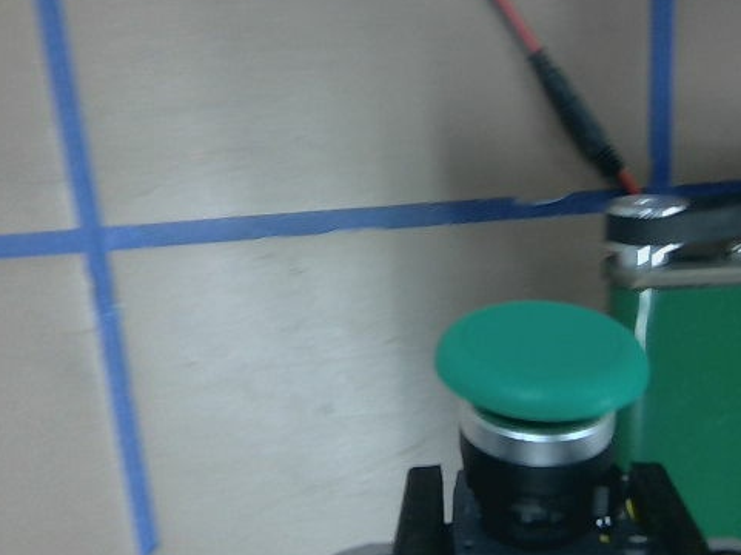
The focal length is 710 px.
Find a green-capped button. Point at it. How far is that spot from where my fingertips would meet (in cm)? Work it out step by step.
Where the fingertips would meet: pixel (534, 507), depth ~ 16.0 cm
Green-capped button: pixel (547, 363), depth ~ 12.8 cm
Forward = object depth - fingertip depth = 12.8 - 16.0 = -3.2 cm
Right of the fingertips ~ 0.0 cm
Down from the fingertips ~ -3.7 cm
Distance = sqrt(forward**2 + right**2 + down**2) = sqrt((-3.2)**2 + 0.0**2 + (-3.7)**2) = 4.9 cm
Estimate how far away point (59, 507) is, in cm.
32.5
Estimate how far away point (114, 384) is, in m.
0.313
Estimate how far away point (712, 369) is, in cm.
25.2
